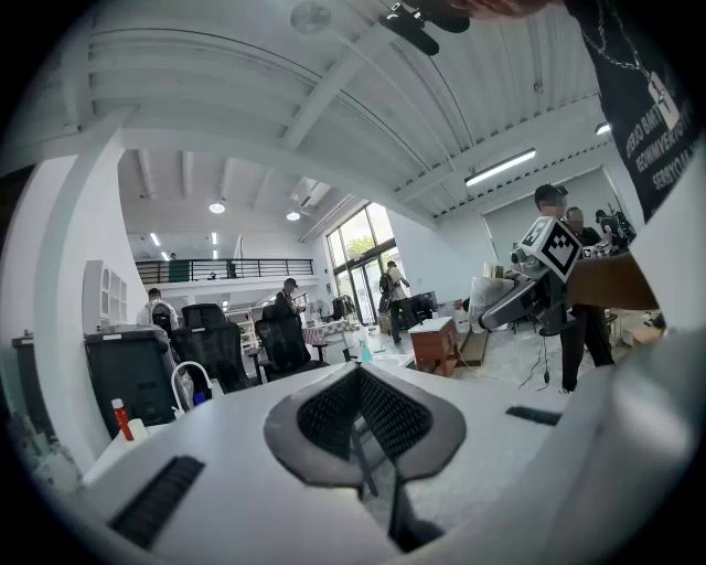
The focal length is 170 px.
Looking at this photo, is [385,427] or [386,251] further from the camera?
[386,251]

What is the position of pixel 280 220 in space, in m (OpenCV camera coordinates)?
(-3.350, -2.792, 7.016)

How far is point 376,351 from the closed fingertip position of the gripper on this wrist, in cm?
344.0

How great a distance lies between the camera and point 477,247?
139.17 inches

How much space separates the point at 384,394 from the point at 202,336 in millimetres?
1336

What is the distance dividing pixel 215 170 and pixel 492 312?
682.0 cm

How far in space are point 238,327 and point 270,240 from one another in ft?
21.883

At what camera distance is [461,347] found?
242.7 centimetres

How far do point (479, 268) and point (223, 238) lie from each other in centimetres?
850.5

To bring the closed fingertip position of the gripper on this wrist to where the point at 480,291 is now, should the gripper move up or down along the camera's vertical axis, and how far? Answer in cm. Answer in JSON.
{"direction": "up", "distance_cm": 3.8}

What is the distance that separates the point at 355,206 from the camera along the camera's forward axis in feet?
19.444

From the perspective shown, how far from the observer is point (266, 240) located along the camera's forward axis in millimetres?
6575

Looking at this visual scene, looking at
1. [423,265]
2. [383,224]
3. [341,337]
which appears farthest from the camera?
[383,224]

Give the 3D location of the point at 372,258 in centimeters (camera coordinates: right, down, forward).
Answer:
(64.5, -79.0, 582.4)

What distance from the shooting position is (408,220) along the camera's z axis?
464.9 cm

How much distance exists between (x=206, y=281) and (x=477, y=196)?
27.795ft

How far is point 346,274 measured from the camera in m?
6.586

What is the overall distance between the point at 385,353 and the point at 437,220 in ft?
11.887

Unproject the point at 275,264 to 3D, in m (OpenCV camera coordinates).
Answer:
(-3.312, -0.707, 6.604)

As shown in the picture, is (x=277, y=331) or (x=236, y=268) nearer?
(x=277, y=331)

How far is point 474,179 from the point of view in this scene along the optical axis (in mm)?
1989

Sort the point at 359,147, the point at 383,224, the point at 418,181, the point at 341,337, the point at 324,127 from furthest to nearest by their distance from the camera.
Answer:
the point at 383,224 > the point at 341,337 > the point at 418,181 > the point at 359,147 > the point at 324,127

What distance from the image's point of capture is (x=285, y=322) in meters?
1.803

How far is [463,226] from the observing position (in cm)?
368.8

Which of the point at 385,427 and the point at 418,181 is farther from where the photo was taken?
the point at 418,181

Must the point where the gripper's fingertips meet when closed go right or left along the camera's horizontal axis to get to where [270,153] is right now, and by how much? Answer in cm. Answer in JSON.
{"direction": "left", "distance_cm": 75.3}

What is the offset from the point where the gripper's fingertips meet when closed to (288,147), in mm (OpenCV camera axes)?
(-613, -1291, 1127)
